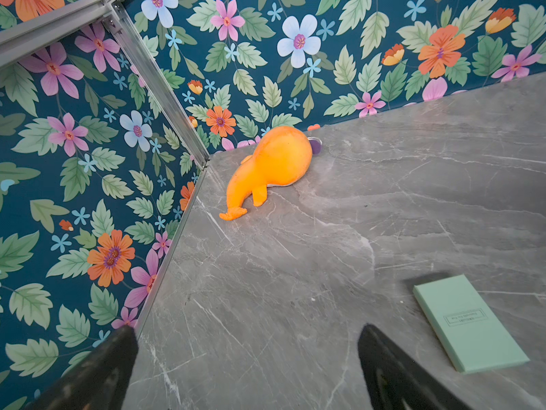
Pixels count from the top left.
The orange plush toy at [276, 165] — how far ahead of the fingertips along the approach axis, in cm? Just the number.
36.4

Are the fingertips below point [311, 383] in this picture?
no

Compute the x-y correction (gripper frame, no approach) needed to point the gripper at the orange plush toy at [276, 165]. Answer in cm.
right by 4.9 / down by 4.7

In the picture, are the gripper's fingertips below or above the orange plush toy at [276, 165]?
below

